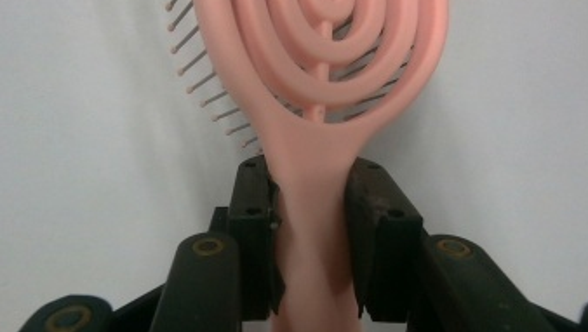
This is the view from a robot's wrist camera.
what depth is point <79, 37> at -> 11.7 cm.
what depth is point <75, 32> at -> 11.7 cm.
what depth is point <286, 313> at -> 7.9 cm.
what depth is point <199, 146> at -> 12.2 cm.
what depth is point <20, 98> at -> 11.2 cm.
